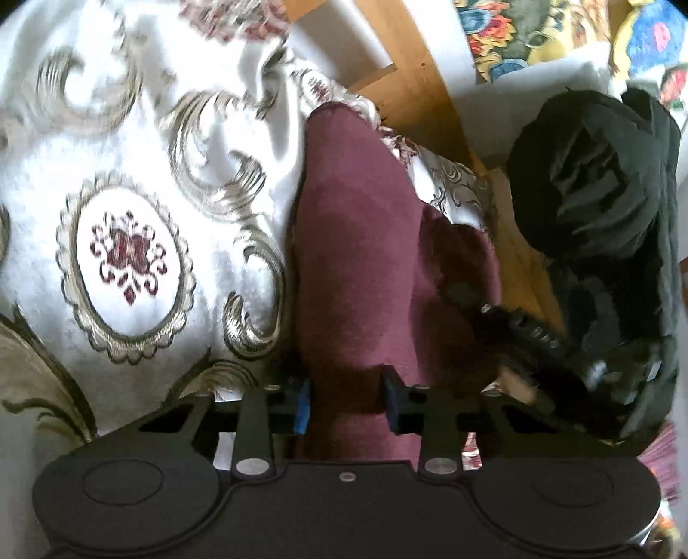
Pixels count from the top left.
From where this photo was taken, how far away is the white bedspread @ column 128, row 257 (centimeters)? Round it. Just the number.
11
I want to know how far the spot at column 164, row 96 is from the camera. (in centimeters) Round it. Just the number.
13
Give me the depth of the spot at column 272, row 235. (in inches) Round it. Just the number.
7
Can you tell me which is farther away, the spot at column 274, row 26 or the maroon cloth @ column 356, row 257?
spot at column 274, row 26
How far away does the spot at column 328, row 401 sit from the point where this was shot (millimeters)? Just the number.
143
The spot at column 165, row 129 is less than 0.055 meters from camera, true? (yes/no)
No.
